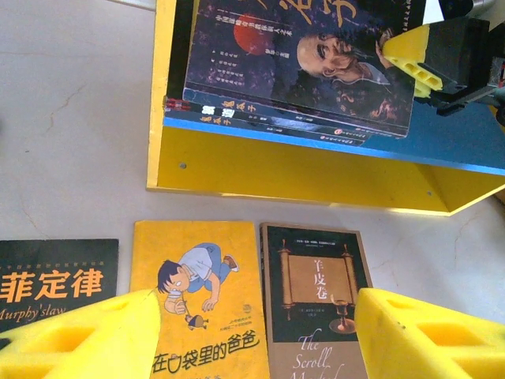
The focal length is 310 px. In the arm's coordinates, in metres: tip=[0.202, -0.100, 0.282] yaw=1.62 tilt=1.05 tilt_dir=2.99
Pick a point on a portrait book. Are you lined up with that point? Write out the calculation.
Portrait book: at (304, 61)
Where the gripper would land if it went straight down: (173, 359)
Offset right in the picture ≈ 0.065 m
Offset up in the picture ≈ 0.222 m
Picture right, in the arm's axes = (cos(yaw), sin(yaw)) = (cos(1.62), sin(1.62)) = (-0.049, 0.999)
Picture up, in the arm's axes = (-sin(yaw), cos(yaw)) = (-0.999, -0.049)
Move = offset right × picture right + offset up × picture up = 0.065 × (-0.049, 0.999) + 0.222 × (-0.999, -0.049) = (-0.225, 0.054) m
Goal = tip + move = (0.202, -0.100) + (-0.225, 0.054) = (-0.023, -0.046) m
Distance to move = √((-0.225)² + 0.054²) = 0.231 m
Lined up (within 0.02 m)? 0.231 ≥ 0.02, so no
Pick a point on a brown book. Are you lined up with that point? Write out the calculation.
Brown book: at (314, 268)
Where the gripper would land if it went straight down: (173, 359)
Offset right in the picture ≈ 0.162 m
Offset up in the picture ≈ 0.106 m
Picture right, in the arm's axes = (cos(yaw), sin(yaw)) = (cos(1.62), sin(1.62)) = (-0.049, 0.999)
Picture up, in the arm's axes = (-sin(yaw), cos(yaw)) = (-0.999, -0.049)
Move = offset right × picture right + offset up × picture up = 0.162 × (-0.049, 0.999) + 0.106 × (-0.999, -0.049) = (-0.114, 0.157) m
Goal = tip + move = (0.202, -0.100) + (-0.114, 0.157) = (0.088, 0.057) m
Distance to move = √((-0.114)² + 0.157²) = 0.194 m
Lined up (within 0.02 m)? 0.194 ≥ 0.02, so no
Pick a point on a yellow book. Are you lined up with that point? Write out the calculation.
Yellow book: at (199, 264)
Where the gripper would land if it went straight down: (173, 359)
Offset right in the picture ≈ 0.016 m
Offset up in the picture ≈ 0.097 m
Picture right, in the arm's axes = (cos(yaw), sin(yaw)) = (cos(1.62), sin(1.62)) = (-0.049, 0.999)
Picture up, in the arm's axes = (-sin(yaw), cos(yaw)) = (-0.999, -0.049)
Move = offset right × picture right + offset up × picture up = 0.016 × (-0.049, 0.999) + 0.097 × (-0.999, -0.049) = (-0.098, 0.011) m
Goal = tip + move = (0.202, -0.100) + (-0.098, 0.011) = (0.104, -0.089) m
Distance to move = √((-0.098)² + 0.011²) = 0.099 m
Lined up (within 0.02 m)? 0.099 ≥ 0.02, so no
